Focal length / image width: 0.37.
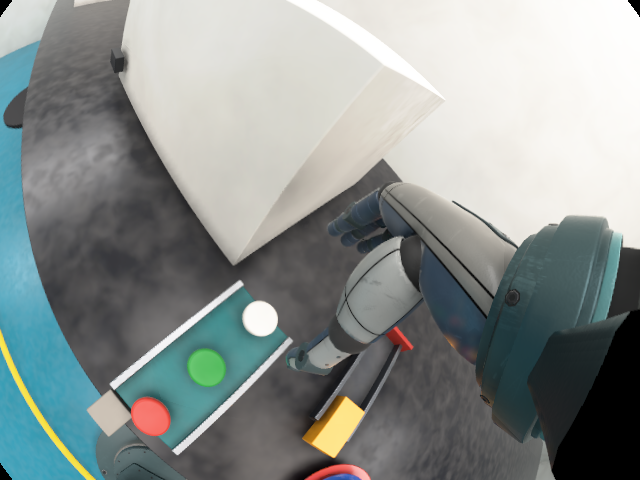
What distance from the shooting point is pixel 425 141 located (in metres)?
1.143

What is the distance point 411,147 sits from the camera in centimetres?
120.8

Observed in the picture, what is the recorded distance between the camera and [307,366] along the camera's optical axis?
0.367 feet

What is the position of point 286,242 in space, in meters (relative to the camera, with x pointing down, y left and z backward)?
(0.004, 0.059, -0.410)

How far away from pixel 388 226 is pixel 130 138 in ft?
1.566

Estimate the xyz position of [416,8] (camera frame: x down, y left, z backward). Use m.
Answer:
(-1.231, -0.513, -0.736)

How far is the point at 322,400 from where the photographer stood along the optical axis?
296mm

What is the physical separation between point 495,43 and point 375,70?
1.313 metres

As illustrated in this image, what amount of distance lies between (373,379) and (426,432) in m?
0.237

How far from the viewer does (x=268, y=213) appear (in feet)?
0.752

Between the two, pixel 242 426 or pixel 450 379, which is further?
pixel 450 379

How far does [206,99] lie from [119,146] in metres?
0.264

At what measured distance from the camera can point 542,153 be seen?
0.762m

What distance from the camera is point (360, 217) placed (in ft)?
0.507

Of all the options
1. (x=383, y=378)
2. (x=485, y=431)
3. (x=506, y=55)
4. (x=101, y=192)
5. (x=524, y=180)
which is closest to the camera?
(x=101, y=192)

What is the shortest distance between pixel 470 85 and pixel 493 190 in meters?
0.580

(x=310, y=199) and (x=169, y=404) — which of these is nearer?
(x=169, y=404)

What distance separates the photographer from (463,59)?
78.1 cm

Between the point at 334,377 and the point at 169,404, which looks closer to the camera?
the point at 169,404

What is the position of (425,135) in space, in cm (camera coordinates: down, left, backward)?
(-58.0, -58.5, -112.6)

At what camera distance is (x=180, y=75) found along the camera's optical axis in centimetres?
20.3

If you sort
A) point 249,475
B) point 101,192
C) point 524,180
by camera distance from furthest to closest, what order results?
1. point 524,180
2. point 101,192
3. point 249,475

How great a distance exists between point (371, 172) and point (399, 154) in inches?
28.29
